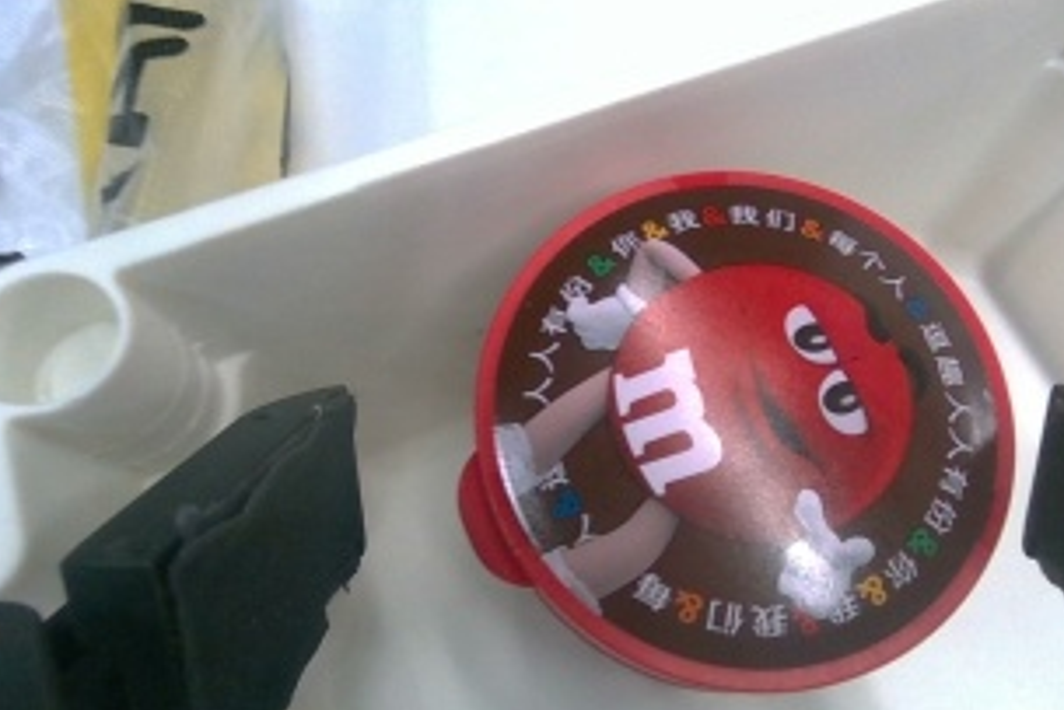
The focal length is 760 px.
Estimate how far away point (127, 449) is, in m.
0.090
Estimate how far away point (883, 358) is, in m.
0.090
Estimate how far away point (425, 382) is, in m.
0.138
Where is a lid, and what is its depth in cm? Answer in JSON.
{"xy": [736, 480], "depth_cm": 8.3}
